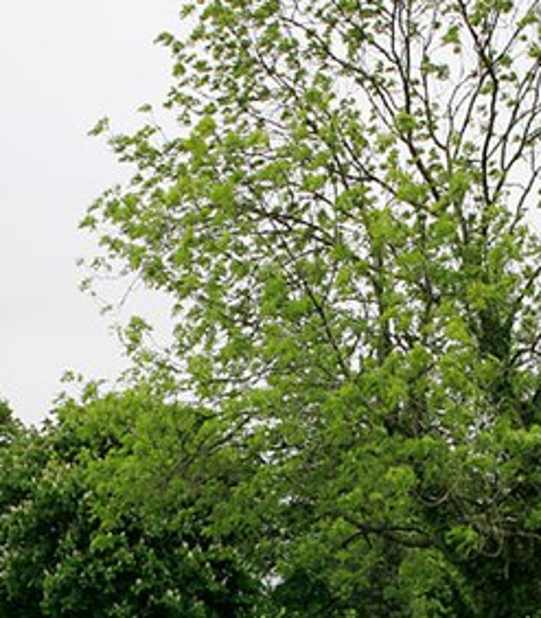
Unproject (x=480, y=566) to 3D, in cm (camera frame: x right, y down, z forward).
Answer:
(357, 437, 1664)

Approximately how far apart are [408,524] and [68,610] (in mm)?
21861

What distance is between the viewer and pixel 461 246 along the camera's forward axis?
49.4 feet

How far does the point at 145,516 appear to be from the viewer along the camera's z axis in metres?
16.2

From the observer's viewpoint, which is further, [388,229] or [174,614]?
[174,614]

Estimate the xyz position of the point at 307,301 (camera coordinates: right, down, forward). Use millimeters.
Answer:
(510, -94, 13752)

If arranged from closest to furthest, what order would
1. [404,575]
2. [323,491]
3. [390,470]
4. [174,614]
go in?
[390,470]
[323,491]
[404,575]
[174,614]

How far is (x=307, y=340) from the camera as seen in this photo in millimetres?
13965

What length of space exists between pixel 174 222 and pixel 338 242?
2.65m

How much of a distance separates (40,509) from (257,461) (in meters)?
21.0

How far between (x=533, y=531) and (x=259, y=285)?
237 inches

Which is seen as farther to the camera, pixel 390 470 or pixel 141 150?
pixel 141 150

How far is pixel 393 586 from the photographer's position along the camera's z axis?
86.5ft

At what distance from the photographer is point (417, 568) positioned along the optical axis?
18.9 meters

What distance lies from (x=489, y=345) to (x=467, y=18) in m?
5.69

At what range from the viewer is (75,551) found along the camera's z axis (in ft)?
109

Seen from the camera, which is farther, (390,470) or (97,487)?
(97,487)

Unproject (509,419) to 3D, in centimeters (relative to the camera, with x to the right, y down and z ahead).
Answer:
(326, 152, 1358)

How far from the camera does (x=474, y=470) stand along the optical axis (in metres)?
14.0

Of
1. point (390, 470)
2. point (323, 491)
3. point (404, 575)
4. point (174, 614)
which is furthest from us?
point (174, 614)

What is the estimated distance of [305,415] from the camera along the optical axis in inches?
579

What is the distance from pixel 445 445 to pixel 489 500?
220 cm

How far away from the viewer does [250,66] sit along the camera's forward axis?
1747cm
